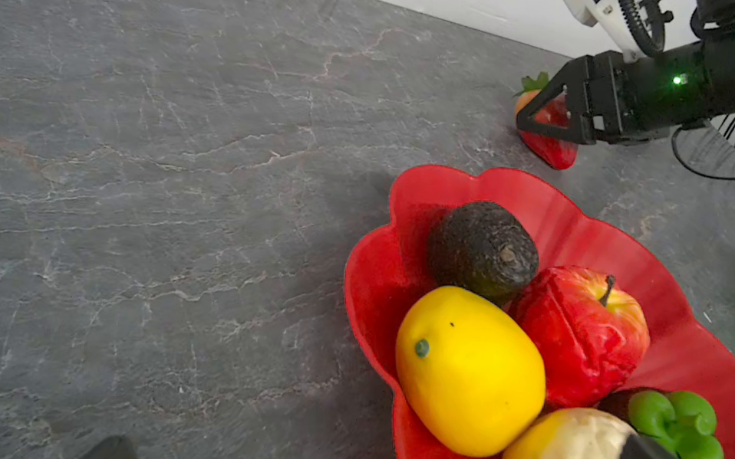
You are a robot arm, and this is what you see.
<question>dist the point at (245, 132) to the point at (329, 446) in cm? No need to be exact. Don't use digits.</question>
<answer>Twenty centimetres</answer>
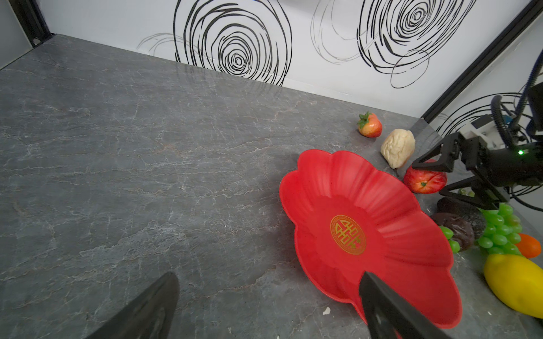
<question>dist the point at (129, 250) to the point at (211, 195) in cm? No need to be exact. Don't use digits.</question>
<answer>Eleven centimetres</answer>
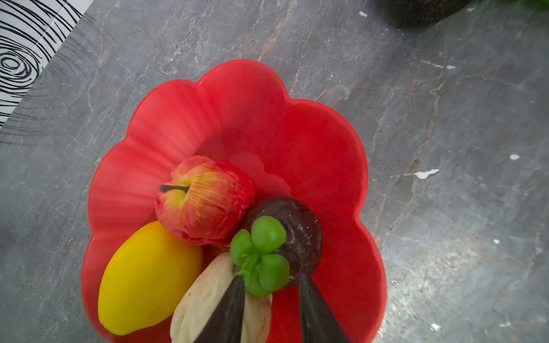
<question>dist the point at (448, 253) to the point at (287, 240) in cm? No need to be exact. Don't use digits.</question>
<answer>Twelve centimetres</answer>
